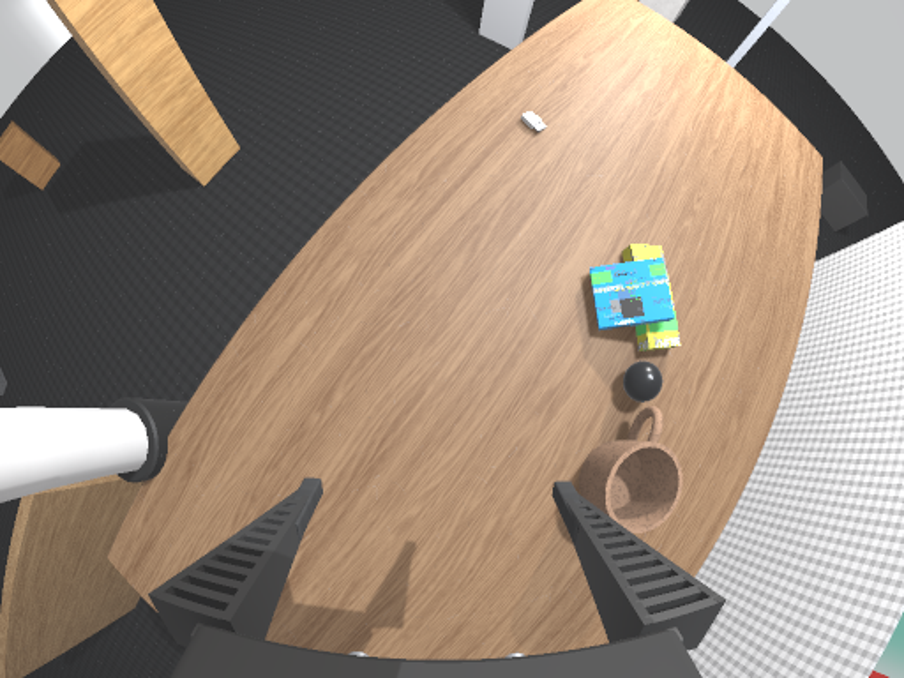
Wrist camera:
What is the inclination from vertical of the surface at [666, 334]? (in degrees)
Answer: Approximately 90 deg
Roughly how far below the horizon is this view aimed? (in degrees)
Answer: Approximately 79 deg
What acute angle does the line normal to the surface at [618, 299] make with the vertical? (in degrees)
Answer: Approximately 25 deg
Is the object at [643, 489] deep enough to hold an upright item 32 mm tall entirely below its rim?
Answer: Yes
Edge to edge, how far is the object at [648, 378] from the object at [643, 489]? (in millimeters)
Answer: Approximately 7 mm
